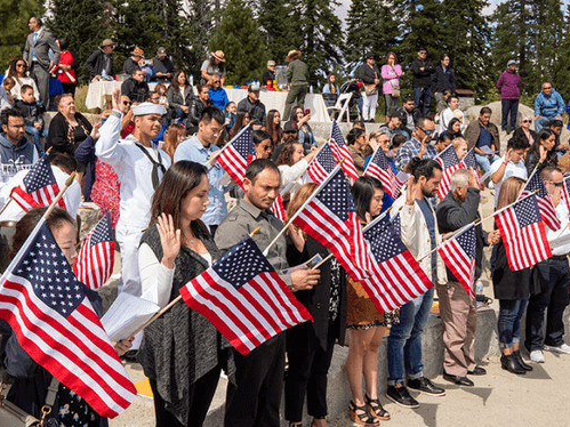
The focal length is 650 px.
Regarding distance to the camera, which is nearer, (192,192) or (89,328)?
(89,328)

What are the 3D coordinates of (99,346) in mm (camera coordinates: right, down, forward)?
(-834, 600, 2945)

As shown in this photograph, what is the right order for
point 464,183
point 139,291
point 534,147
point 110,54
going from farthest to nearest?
point 110,54 > point 534,147 > point 464,183 > point 139,291

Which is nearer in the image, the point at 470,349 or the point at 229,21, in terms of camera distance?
the point at 470,349

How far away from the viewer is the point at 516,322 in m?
7.53

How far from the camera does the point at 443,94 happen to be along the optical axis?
18.7 metres

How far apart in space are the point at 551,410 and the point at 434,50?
35.5m

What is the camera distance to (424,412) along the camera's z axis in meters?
6.24

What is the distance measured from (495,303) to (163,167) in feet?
17.9

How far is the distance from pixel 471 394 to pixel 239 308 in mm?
4068

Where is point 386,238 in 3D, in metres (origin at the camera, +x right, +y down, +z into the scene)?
(0.84, 0.20, 5.41)

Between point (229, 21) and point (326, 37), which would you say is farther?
point (326, 37)

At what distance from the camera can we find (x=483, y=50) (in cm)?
4220

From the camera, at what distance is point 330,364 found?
5730mm

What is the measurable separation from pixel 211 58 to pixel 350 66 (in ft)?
88.4

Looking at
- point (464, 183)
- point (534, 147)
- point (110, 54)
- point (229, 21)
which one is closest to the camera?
point (464, 183)

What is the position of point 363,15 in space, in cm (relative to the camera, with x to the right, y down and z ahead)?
(506, -1273, 4210)

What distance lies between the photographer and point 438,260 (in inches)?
261

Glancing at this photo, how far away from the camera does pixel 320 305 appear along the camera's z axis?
4928 millimetres

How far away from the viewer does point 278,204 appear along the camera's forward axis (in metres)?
6.50

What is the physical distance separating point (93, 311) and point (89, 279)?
1.92 meters

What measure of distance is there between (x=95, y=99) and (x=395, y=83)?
841 centimetres

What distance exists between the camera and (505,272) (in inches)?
284
